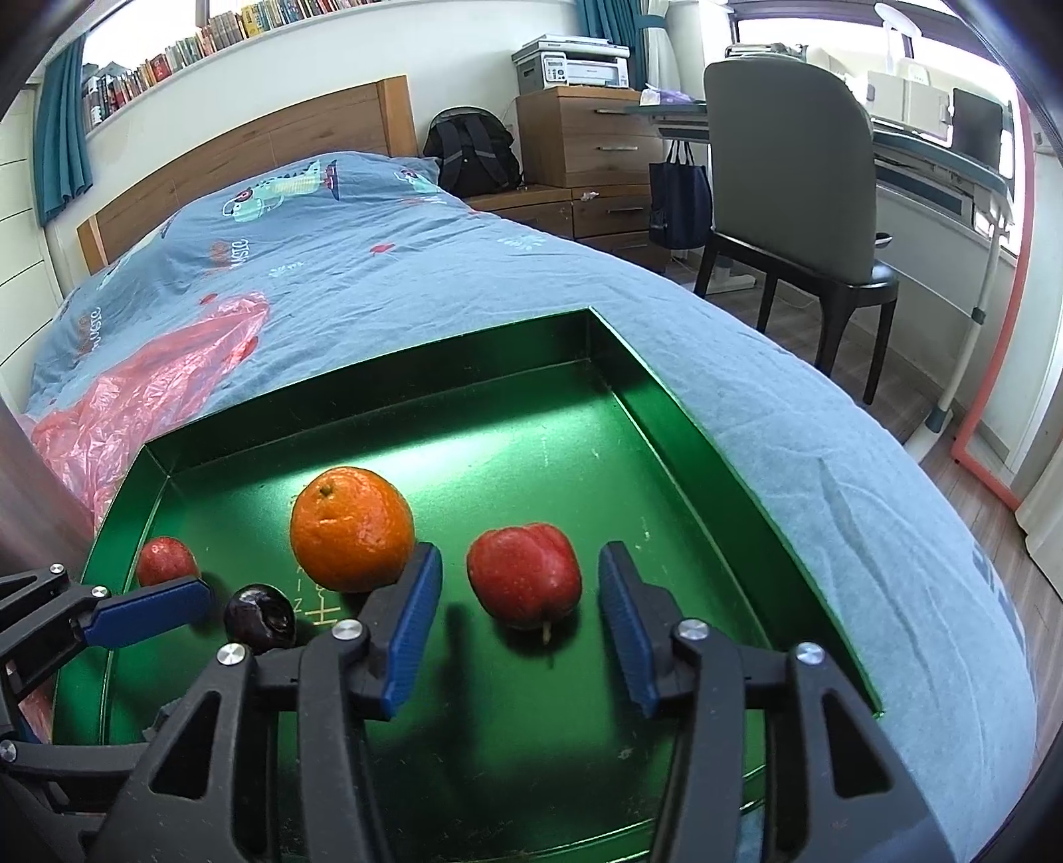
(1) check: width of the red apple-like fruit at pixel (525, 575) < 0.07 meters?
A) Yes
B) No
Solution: A) Yes
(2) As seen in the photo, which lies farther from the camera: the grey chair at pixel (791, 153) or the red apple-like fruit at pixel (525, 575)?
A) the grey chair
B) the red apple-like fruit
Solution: A) the grey chair
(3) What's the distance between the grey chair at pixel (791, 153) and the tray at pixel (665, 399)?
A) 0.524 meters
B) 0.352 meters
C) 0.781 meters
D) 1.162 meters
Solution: C) 0.781 meters
